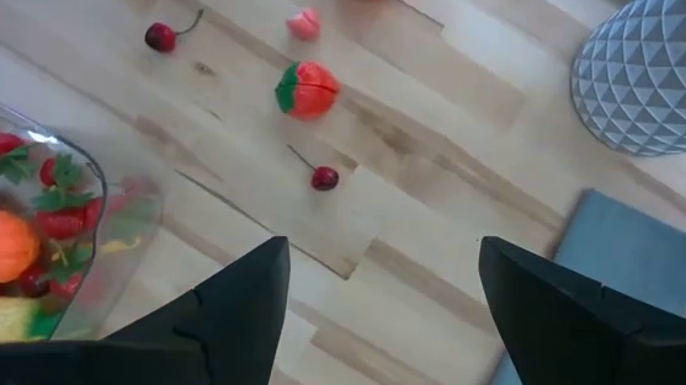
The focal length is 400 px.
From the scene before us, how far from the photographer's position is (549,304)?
0.075 m

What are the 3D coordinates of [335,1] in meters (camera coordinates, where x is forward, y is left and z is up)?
(0.350, 0.006, 0.168)

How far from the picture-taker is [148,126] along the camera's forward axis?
1.109 feet

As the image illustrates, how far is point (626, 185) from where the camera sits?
0.342 meters

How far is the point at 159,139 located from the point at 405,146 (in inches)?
8.12

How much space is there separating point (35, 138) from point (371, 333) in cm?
31.9

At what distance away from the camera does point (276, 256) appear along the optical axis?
9.1 cm

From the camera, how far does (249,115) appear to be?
1.116ft

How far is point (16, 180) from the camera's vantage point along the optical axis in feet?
1.029

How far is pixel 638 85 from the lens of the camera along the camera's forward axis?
26.9 centimetres

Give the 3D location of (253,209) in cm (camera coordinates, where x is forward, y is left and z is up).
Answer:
(33.4, 7.4, -1.4)

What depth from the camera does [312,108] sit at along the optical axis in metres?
0.313

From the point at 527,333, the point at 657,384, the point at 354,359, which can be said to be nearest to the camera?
the point at 657,384

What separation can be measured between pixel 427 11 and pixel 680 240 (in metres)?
0.283

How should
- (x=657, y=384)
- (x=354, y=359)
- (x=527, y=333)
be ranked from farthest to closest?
(x=354, y=359)
(x=527, y=333)
(x=657, y=384)

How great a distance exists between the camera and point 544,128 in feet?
1.131

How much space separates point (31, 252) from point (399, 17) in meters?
0.344

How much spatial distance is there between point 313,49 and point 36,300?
0.289 meters

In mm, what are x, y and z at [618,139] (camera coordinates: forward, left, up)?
(321, -228, 44)

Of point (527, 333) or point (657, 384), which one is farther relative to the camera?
point (527, 333)

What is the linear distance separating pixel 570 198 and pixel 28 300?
1.427ft

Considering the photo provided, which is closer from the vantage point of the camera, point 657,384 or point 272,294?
point 657,384

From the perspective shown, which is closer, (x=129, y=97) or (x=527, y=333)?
(x=527, y=333)
